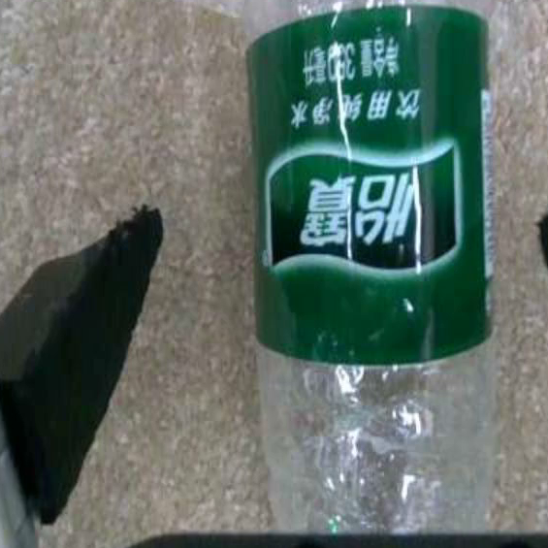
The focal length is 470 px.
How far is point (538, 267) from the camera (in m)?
0.172
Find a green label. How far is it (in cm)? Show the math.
Position in the image: (370, 107)
Edges: (257, 189), (490, 182)
Span in pixels = sqrt((490 - 257)^2 + (189 - 182)^2) = 233 px
Real span: about 5.2 cm
Depth = focal length * real span / span in pixels = 470 * 5.2 / 233 = 10.5 cm
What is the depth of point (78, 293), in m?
0.087
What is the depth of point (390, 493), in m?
0.106
